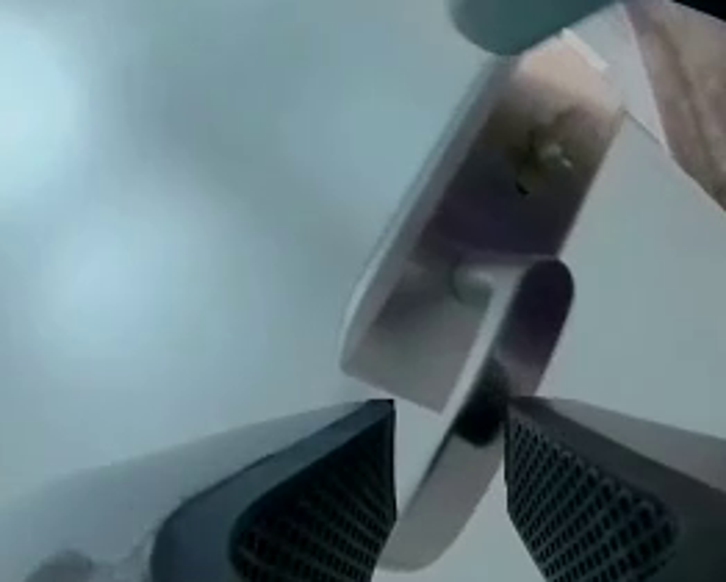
Between point (392, 134) and point (159, 178), how far is it, in centimetres? Just the number. 40.3
Is it point (159, 178) or point (392, 134) that's farther from the camera? point (392, 134)
Which object, point (184, 45) or point (134, 322), has more distance to the camera? point (184, 45)
depth from camera for point (156, 128)
Measure in centimetres. Just the number. 54.8
